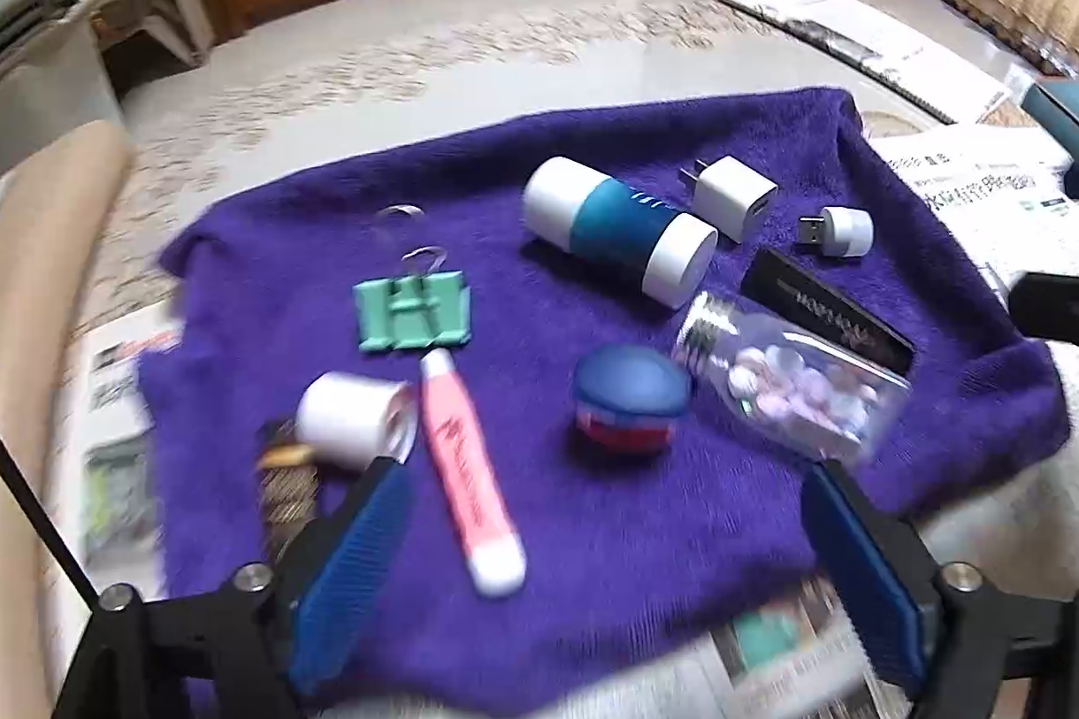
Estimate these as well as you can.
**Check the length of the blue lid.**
3.5 cm

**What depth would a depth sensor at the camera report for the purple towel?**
16.2 cm

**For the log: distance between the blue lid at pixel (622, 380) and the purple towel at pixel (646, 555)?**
5.8 cm

